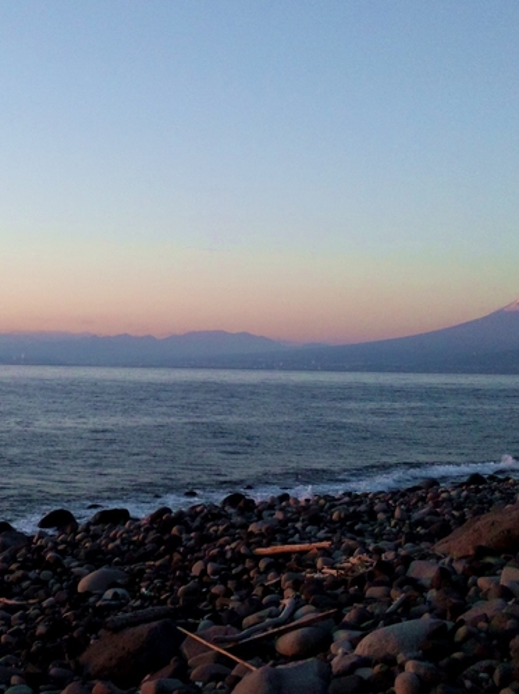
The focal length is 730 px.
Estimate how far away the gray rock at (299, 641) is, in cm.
522.3
